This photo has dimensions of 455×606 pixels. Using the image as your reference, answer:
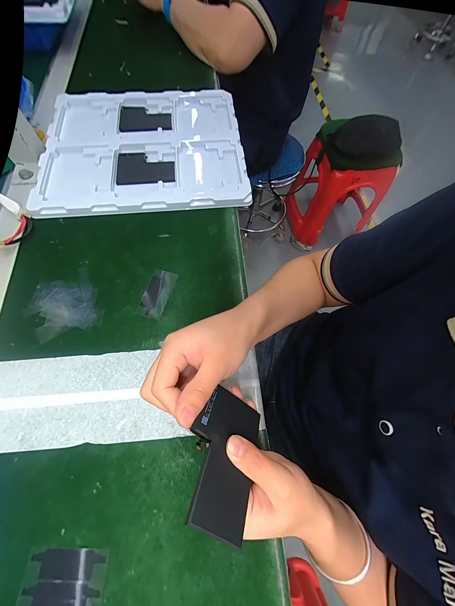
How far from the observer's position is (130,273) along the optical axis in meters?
0.31

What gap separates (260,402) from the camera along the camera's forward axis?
25.9 cm

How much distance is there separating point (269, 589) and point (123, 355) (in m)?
0.25

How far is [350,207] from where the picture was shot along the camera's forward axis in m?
1.15

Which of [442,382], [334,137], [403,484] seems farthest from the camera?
[334,137]

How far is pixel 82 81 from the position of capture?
18.30 inches

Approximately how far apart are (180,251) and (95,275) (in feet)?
0.38

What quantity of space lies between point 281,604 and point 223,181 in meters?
0.48

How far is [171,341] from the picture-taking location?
0.19m

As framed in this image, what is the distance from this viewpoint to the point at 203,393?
17.5 centimetres

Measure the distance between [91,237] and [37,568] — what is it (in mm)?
344

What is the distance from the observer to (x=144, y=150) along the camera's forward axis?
1.291 feet

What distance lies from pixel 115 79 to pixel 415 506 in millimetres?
776

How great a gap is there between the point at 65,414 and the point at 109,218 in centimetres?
25.8

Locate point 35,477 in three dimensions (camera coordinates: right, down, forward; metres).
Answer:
(-0.183, 0.166, 0.225)

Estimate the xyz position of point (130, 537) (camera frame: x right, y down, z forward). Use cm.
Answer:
(-8.6, 20.7, 20.9)

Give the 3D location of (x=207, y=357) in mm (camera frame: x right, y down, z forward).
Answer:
(-16, 43, 186)

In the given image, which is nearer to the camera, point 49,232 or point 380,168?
point 49,232

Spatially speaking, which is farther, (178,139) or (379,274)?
(178,139)

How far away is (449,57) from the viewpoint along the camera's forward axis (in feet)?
5.53

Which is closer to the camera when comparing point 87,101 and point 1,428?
point 1,428

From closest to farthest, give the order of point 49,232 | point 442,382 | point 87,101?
point 442,382, point 49,232, point 87,101

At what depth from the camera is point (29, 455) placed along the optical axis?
23.1cm
